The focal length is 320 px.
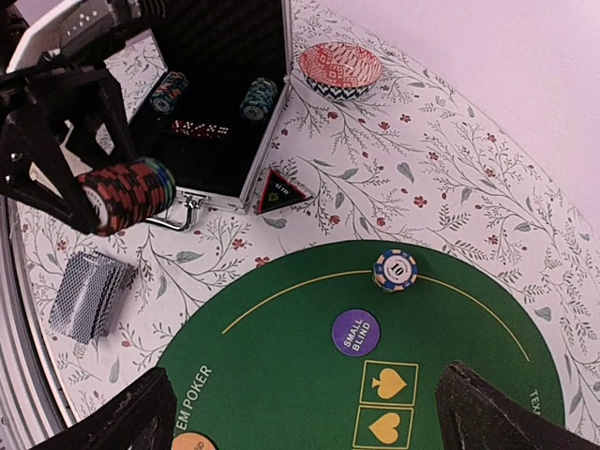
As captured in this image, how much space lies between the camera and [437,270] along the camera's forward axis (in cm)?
32.9

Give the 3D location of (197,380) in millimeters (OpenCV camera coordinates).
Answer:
(-101, 152, 274)

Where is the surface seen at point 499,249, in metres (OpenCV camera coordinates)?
(0.244, 0.033, 0.343)

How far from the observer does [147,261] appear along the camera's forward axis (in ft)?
1.083

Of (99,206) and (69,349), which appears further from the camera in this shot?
(69,349)

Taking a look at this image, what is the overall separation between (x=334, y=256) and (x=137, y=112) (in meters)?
0.332

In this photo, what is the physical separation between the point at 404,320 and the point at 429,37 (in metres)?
0.452

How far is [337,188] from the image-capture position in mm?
376

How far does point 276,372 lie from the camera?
28.0 cm

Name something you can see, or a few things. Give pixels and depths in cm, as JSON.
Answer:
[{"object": "grey-blue card deck", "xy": [88, 294], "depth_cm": 28.5}, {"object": "purple disc", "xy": [356, 331], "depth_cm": 29.6}, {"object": "pink striped bowl", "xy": [340, 67], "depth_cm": 45.4}, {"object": "black-red triangle marker", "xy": [282, 189], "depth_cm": 36.9}]

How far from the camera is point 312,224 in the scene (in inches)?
13.93

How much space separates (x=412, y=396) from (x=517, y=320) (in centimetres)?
15.5

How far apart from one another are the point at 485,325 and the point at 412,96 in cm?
35.3

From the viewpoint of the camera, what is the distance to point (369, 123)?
0.427 m

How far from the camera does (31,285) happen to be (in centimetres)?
30.7

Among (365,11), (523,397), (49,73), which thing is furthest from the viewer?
(365,11)

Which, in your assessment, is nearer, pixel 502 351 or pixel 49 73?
pixel 49 73

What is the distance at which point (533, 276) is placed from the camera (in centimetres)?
32.6
